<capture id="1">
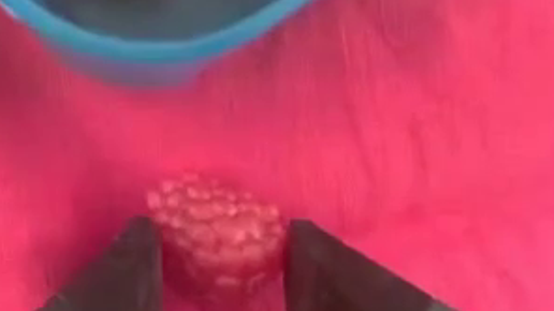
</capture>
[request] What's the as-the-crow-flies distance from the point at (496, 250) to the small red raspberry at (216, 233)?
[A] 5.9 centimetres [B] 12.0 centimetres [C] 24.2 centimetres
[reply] [A]
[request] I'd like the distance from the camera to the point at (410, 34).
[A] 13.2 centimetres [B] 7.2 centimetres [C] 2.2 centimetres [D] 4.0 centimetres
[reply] [A]
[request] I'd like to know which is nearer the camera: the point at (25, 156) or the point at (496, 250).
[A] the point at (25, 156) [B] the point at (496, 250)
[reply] [A]
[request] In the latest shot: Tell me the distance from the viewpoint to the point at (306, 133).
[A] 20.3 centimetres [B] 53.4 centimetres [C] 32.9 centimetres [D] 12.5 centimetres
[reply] [D]
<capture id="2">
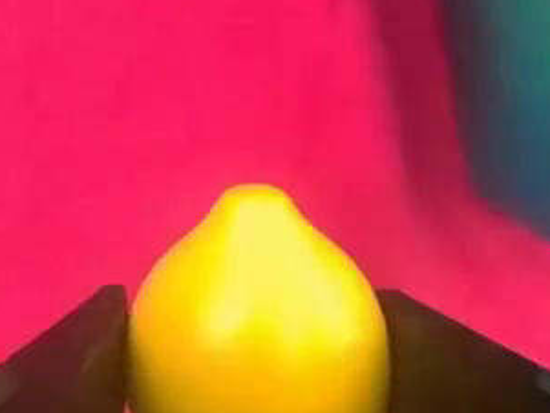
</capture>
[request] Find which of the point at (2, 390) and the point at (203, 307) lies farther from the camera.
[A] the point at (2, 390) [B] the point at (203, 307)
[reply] [B]
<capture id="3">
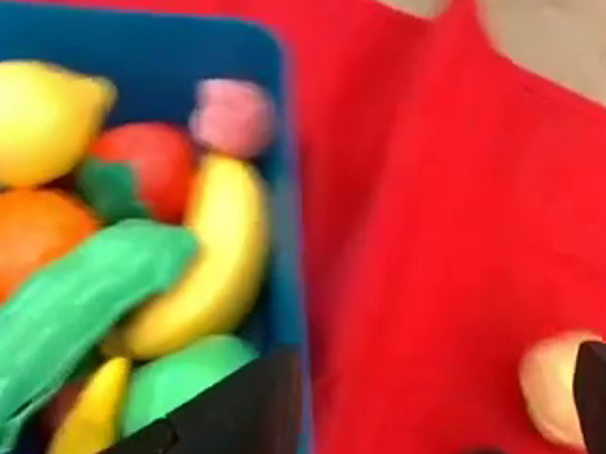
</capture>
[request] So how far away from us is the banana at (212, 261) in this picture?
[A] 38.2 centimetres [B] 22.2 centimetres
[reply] [B]
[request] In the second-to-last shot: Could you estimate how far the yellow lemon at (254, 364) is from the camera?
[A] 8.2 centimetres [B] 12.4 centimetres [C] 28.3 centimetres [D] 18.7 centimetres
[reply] [A]
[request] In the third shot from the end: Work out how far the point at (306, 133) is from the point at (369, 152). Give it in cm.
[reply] 1.4 centimetres
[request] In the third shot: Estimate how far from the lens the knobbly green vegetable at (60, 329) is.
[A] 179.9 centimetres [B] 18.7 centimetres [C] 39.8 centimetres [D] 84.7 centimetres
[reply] [B]
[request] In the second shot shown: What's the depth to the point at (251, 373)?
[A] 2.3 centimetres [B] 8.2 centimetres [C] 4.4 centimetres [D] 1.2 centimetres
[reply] [B]
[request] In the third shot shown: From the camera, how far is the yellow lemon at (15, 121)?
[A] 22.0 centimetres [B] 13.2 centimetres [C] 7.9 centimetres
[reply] [A]
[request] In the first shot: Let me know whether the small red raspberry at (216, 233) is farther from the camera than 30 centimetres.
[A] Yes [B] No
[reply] [B]
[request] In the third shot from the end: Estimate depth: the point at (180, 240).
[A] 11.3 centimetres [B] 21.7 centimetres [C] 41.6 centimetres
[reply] [A]
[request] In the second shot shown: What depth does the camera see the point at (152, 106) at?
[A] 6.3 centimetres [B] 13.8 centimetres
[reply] [B]
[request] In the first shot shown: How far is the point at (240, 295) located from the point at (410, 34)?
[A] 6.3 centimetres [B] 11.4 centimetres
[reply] [A]
